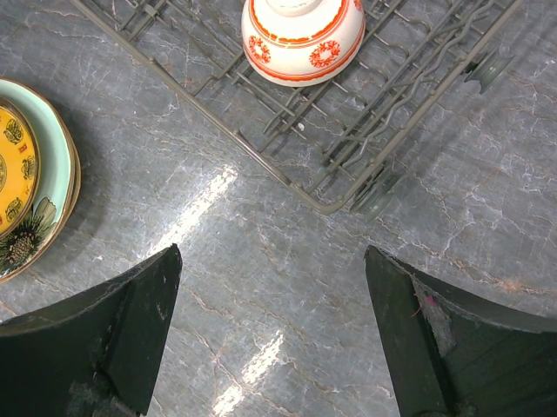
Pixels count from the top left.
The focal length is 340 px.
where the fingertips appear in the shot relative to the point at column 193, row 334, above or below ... above
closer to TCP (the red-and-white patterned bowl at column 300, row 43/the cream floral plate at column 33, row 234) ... the red-and-white patterned bowl
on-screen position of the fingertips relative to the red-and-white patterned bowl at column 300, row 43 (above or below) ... below
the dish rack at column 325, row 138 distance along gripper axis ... 17.5 centimeters
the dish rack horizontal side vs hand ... right
